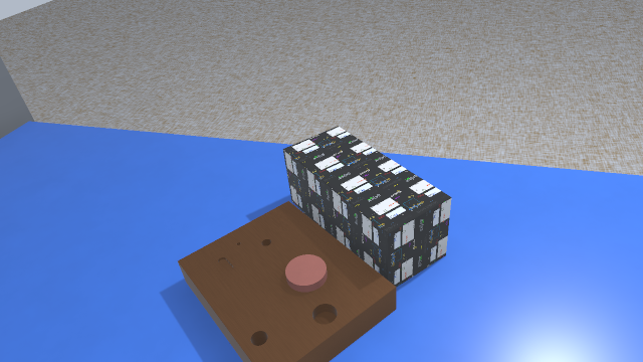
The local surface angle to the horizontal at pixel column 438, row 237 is 90 degrees.
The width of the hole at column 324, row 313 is 2.5 cm.
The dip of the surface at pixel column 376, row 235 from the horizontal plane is 90 degrees.
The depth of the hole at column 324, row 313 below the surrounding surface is 1.3 cm.
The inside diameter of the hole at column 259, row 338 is 1.7 cm.
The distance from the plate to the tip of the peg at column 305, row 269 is 1.0 cm.
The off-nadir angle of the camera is 54 degrees.
